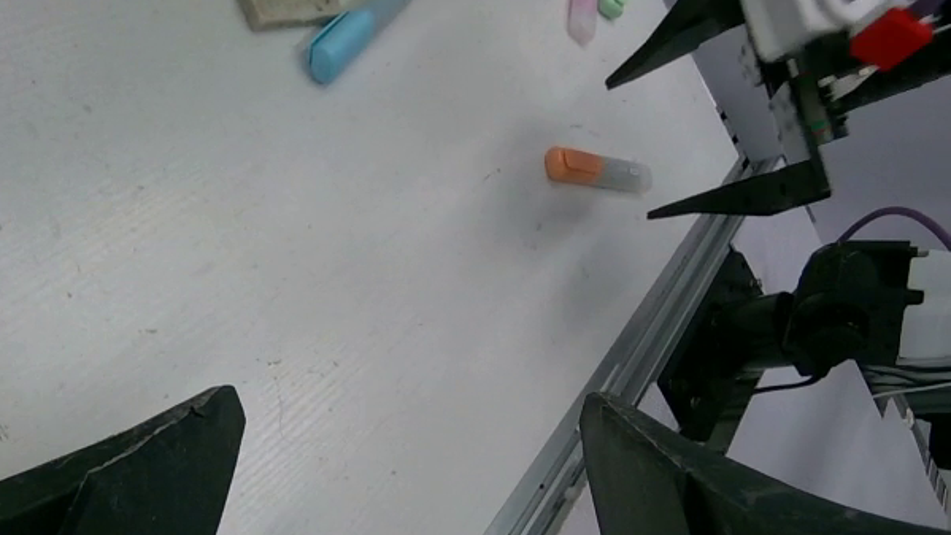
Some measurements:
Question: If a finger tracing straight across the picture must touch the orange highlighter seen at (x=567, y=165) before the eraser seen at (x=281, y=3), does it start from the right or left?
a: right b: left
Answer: a

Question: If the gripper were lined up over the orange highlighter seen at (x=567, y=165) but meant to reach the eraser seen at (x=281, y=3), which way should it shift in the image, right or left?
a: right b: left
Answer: b

